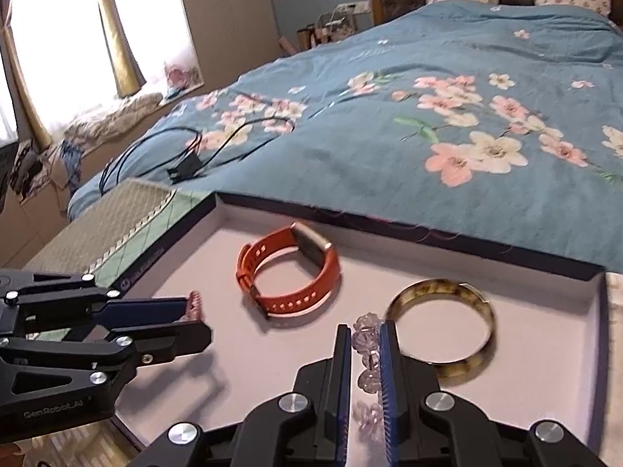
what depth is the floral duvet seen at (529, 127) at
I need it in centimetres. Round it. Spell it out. fifty-two centimetres
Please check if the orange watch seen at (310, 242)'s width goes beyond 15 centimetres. no
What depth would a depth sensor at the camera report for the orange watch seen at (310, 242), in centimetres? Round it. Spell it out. twenty-three centimetres
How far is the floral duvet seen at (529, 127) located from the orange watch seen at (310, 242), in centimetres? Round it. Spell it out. forty-seven centimetres
